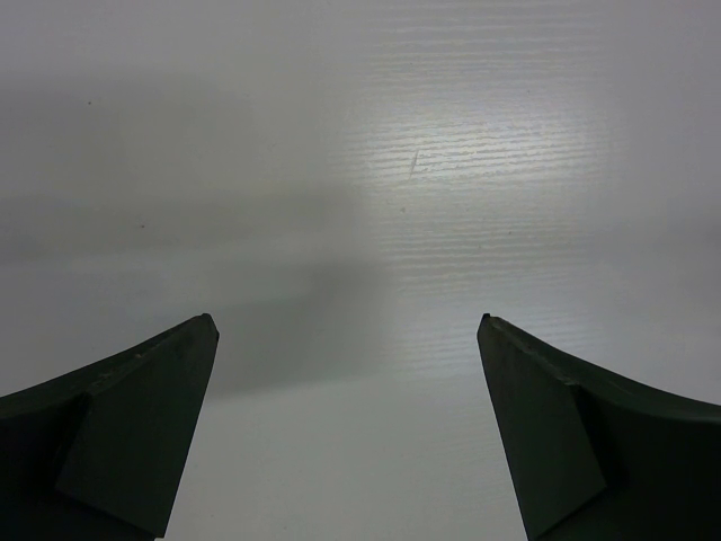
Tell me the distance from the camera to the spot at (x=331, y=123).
around 7.7 inches
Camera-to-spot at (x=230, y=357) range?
around 8.5 inches
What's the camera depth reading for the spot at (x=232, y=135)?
around 7.5 inches
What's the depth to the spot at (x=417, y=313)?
around 8.9 inches
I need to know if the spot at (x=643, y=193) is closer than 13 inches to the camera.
yes
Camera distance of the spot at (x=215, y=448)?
around 9.0 inches
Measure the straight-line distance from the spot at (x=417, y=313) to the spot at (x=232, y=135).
around 4.8 inches
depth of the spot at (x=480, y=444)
around 10.0 inches
